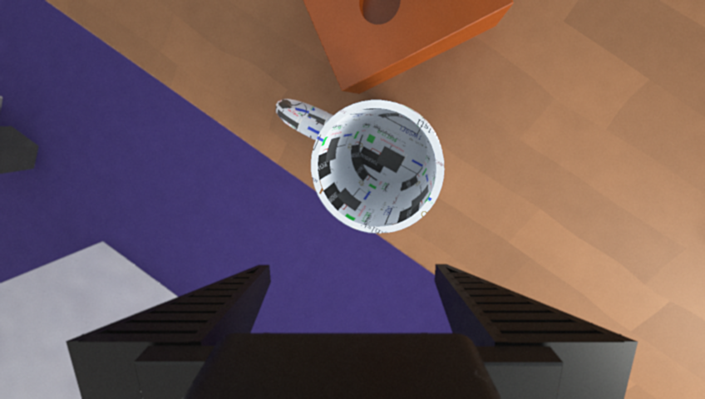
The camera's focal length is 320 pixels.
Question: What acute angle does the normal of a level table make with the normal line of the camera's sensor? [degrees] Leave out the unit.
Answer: 21

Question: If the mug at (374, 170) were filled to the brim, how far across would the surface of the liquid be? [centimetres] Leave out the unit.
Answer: 6.4

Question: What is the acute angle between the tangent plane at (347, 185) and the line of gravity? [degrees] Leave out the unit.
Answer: 4

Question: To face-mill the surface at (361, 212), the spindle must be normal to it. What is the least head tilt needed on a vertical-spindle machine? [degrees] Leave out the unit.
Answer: 89

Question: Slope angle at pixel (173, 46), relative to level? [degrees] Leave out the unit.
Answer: 0

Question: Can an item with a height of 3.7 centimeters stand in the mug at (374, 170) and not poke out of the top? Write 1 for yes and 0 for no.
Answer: 1

